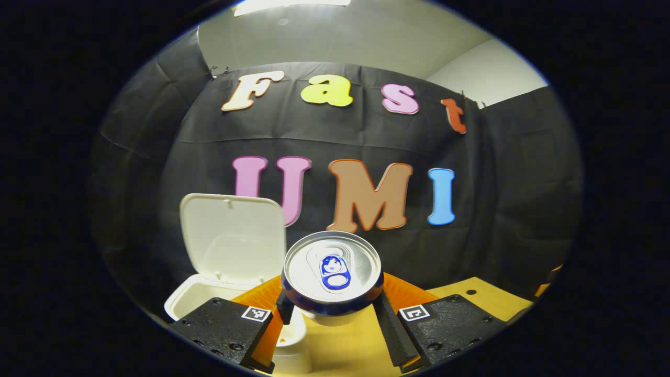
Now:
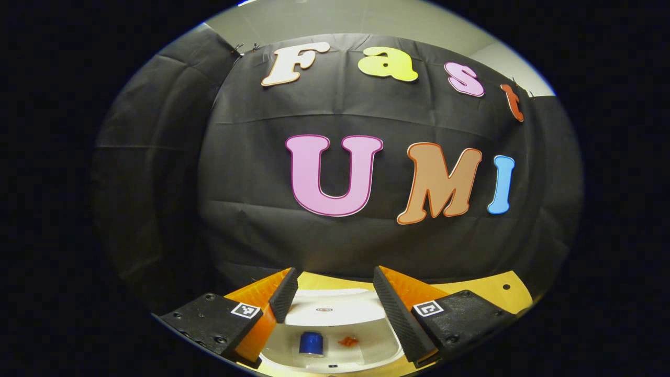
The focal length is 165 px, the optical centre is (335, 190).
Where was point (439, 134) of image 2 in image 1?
[366, 152]
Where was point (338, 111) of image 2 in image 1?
[277, 135]
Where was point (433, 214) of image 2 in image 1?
[365, 227]
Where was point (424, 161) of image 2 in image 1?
[347, 176]
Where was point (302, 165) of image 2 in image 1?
[244, 183]
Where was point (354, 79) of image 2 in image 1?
[295, 106]
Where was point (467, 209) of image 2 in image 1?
[404, 222]
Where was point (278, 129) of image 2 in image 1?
[228, 150]
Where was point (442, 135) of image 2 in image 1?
[368, 153]
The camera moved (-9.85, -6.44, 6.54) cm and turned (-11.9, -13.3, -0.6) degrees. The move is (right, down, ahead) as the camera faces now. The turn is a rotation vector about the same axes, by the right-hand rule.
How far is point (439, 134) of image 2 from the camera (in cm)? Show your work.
Match in image 1: (366, 152)
Lens distortion: too large to triangulate
Estimated depth ≈ 44.3 cm
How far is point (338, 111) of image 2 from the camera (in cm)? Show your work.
Match in image 1: (277, 135)
Lens distortion: too large to triangulate
Estimated depth ≈ 48.8 cm
